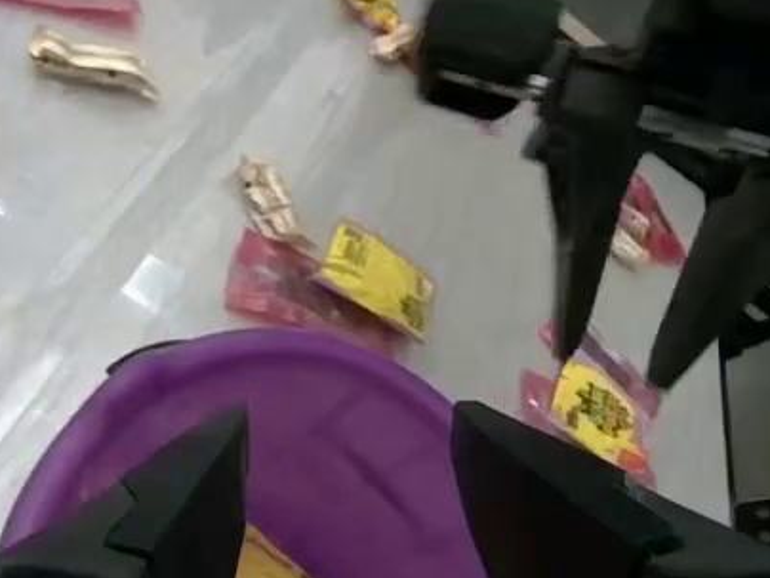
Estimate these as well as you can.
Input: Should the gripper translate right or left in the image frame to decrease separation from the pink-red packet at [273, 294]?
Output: left
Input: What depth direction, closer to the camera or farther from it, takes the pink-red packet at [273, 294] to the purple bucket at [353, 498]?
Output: closer
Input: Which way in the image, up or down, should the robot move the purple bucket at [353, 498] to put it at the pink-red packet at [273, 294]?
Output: up
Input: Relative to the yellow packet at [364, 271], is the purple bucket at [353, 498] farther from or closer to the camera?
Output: closer
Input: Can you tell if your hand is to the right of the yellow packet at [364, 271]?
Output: no
